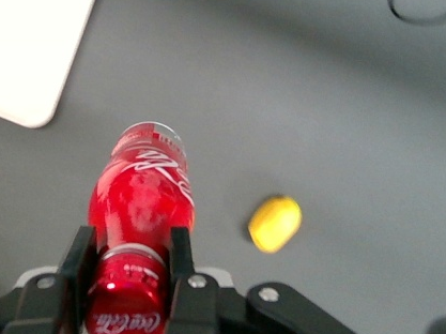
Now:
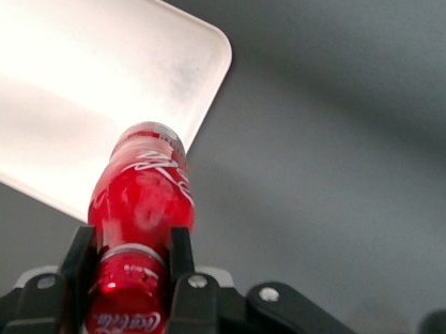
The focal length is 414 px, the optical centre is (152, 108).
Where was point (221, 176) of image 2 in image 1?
[108, 68]
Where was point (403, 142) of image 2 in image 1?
[261, 28]
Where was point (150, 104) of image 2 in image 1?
[41, 11]
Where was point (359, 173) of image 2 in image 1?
[226, 58]
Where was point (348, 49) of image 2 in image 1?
out of view
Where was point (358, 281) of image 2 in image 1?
[234, 150]
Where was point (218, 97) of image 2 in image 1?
[98, 1]
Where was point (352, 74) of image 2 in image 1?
out of view
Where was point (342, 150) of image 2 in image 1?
[209, 38]
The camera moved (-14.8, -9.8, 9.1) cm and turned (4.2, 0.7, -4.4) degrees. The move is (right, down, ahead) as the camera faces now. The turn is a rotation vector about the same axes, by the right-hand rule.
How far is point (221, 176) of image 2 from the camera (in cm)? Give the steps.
Match in image 1: (108, 68)
Lens distortion: small
With the camera's turn undone = (108, 68) rotated by (-4.2, -0.7, 4.4) degrees = (105, 95)
Disparity in x = 105 − 221 = -116 px
Pixels from centre = 105 − 152 = -47 px
Depth = (focal length × move right − pixels from centre × move ahead) / disparity = (414 × (-14.8) − (-47) × 9.1) / (-116) = (-6127.2 − (-427.7)) / (-116) = -5699.5 / (-116) = 49.1 cm
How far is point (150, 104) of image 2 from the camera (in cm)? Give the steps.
Match in image 1: (41, 11)
Lens distortion: small
With the camera's turn undone = (41, 11) rotated by (-4.2, -0.7, 4.4) degrees = (44, 34)
Disparity in x = 44 − 150 = -106 px
Pixels from centre = 44 − 152 = -108 px
Depth = (focal length × move right − pixels from centre × move ahead) / disparity = (414 × (-14.8) − (-108) × 9.1) / (-106) = (-6127.2 − (-982.8)) / (-106) = -5144.4 / (-106) = 48.5 cm
